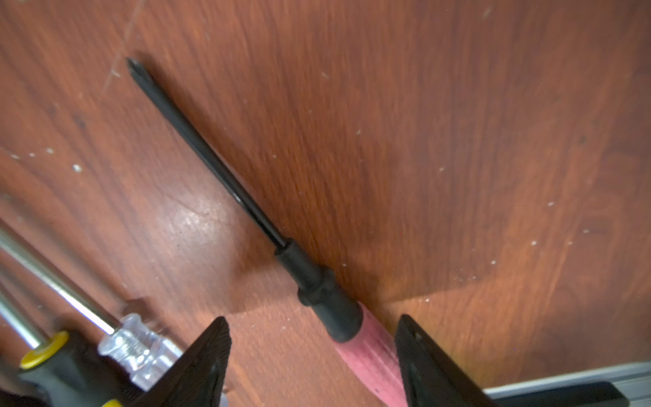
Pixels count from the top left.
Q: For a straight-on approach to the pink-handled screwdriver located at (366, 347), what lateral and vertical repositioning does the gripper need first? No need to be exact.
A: Slide 19 mm right and 4 mm down.
